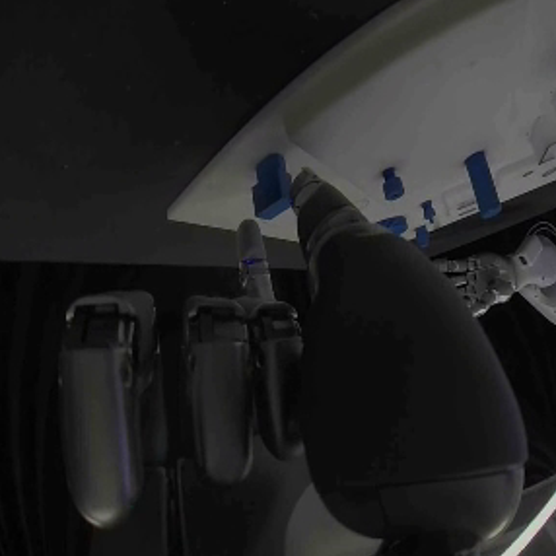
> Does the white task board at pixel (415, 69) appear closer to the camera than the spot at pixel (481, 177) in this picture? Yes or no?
Yes.
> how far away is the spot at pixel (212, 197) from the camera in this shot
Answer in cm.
Roughly 17.1 centimeters from the viewpoint.
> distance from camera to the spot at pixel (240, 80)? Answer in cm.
The depth is 10.2 centimeters.
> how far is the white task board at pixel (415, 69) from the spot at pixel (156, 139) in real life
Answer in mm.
They're about 122 millimeters apart.
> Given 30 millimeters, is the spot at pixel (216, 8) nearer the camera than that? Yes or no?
No.
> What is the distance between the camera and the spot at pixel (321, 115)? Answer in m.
It's 0.099 meters away.
